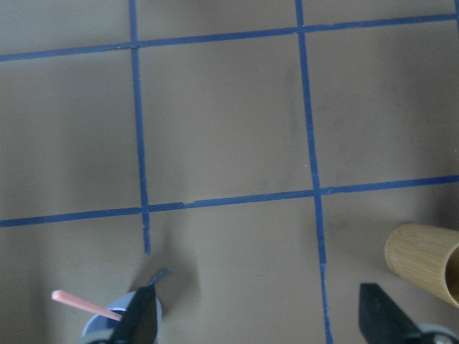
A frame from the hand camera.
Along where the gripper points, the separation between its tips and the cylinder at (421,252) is 22.2 cm.
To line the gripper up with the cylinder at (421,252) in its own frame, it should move 21.0 cm right and 5.7 cm down.
